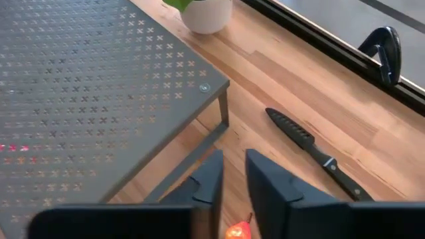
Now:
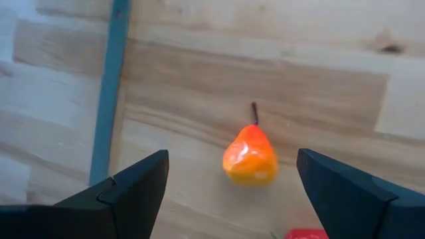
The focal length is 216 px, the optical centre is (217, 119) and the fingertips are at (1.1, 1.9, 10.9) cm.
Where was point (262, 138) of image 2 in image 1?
[249, 230]
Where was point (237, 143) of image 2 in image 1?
[237, 227]
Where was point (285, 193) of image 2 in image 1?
out of view
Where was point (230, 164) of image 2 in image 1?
[232, 235]
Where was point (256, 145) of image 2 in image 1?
[244, 232]
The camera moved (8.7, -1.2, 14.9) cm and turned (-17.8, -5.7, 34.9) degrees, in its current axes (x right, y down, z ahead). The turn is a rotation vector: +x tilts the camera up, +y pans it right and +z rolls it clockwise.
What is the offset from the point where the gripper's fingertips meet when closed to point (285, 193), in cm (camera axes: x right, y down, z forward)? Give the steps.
Same point in image 1: out of view, so can't triangulate
Depth by eye ≈ 14.3 cm
Right of the camera = (x - centre x) * depth / focal length = (285 - 217) * 14.3 / 216 = 4.5 cm
Down from the camera = (y - centre y) * depth / focal length = (193 - 119) * 14.3 / 216 = 4.9 cm
Offset = (right, down, depth) - fingertips = (4.5, 4.9, 14.3) - (1.1, 1.9, 10.9) = (3.4, 3.0, 3.4) cm
Would the fingertips close on that exact spot? no
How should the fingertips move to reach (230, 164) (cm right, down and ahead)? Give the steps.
Same point in image 1: (232, 235)
Lens distortion: small
With the camera's turn undone = (232, 235) rotated by (17.8, 5.7, -34.9) degrees = (291, 132)
Disparity in x = 291 - 230 = 61 px
Pixels from centre = 291 - 217 = 74 px
Depth = (focal length * move right - pixels from centre * move ahead) / disparity = (216 * 8.7 - 74 * 14.9) / 61 = (1879.2 - 1102.6) / 61 = 776.6 / 61 = 12.7 cm
Right of the camera = (x - centre x) * depth / focal length = (230 - 217) * 12.7 / 216 = 0.8 cm
Down from the camera = (y - centre y) * depth / focal length = (164 - 119) * 12.7 / 216 = 2.6 cm
Offset = (right, down, depth) - fingertips = (0.8, 2.6, 12.7) - (1.1, 1.9, 10.9) = (-0.3, 0.7, 1.8) cm
Would the fingertips close on that exact spot? maybe
